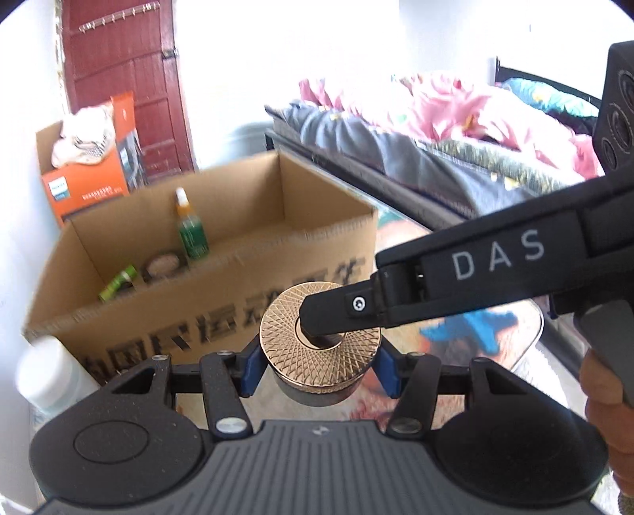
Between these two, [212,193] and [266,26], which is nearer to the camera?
[212,193]

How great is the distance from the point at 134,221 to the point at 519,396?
408 mm

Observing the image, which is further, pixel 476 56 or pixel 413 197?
pixel 476 56

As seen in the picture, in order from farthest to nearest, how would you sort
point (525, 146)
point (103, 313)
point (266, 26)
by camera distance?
1. point (266, 26)
2. point (525, 146)
3. point (103, 313)

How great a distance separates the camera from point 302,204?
15.00 inches

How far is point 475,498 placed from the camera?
3.6cm

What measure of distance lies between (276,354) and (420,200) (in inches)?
18.67

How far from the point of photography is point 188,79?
1.491m

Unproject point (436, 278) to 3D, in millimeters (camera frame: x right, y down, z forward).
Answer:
(26, 2, 62)

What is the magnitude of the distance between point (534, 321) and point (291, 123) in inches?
38.11

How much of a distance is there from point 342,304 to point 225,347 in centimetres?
16.8

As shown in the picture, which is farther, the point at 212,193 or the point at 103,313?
the point at 212,193

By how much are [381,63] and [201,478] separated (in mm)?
2646

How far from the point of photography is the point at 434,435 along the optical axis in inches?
2.27

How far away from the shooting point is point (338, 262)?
0.244 metres

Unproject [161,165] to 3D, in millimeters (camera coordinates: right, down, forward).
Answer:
(-1085, -725, 1738)

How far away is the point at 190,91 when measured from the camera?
1.547 m

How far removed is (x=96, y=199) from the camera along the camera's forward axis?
100.4 cm

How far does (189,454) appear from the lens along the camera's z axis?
0.048m

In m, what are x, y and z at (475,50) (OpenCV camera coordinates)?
(1.337, -1.887, 1.738)

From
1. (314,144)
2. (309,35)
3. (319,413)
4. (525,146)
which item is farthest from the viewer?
(309,35)

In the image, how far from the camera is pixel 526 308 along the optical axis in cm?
28.5

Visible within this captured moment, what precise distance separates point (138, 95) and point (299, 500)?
213.0cm
